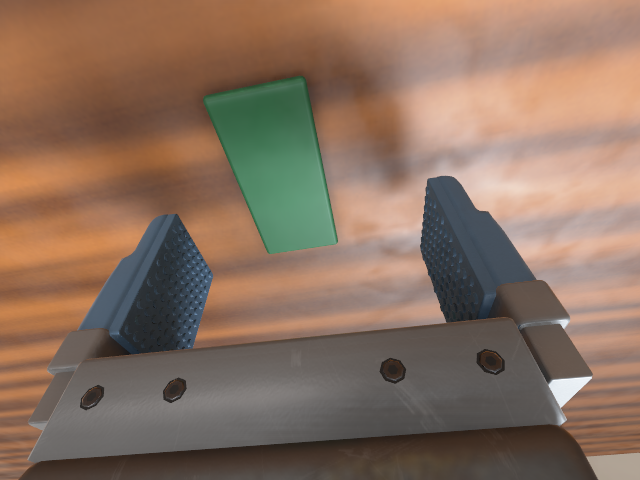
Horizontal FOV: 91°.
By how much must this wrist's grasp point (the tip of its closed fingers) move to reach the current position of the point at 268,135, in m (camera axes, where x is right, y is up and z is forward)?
(-0.014, 0.037, -0.009)

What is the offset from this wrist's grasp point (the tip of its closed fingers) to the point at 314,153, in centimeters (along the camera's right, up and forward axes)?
(0.3, 3.2, -0.4)

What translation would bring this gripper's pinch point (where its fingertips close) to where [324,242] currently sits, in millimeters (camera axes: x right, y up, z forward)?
(8, -4, 30)

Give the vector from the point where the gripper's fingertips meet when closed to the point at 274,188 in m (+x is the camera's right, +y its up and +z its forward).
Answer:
(-0.014, 0.019, 0.007)

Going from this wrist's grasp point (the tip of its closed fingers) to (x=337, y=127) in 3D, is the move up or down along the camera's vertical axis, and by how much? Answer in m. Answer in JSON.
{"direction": "up", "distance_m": 0.041}

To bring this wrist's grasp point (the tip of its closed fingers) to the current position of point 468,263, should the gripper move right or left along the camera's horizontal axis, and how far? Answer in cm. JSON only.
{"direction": "right", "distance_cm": 4.5}

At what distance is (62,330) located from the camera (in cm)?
21.8

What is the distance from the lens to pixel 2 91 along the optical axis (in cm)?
11.2

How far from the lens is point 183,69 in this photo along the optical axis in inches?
4.29

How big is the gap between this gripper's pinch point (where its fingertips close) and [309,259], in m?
0.046

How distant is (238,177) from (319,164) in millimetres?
35

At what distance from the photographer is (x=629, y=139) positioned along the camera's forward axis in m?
0.131

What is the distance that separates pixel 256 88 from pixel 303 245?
0.254 ft

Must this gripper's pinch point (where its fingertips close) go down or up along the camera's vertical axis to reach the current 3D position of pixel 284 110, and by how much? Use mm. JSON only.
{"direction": "up", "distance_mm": 44}

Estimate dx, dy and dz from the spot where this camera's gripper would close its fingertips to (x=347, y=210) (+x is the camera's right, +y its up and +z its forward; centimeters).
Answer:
(1.9, 1.1, 2.2)

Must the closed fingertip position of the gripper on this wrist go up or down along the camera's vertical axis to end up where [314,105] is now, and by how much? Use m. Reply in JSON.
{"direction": "up", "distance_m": 0.047}

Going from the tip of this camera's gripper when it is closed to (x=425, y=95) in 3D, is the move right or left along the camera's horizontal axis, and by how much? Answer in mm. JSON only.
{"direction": "right", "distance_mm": 44}

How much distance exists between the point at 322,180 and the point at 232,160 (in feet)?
0.125

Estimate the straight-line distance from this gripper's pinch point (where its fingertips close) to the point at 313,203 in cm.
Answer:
1.9

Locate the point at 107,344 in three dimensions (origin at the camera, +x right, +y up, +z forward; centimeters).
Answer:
(-5.6, -2.8, 8.4)
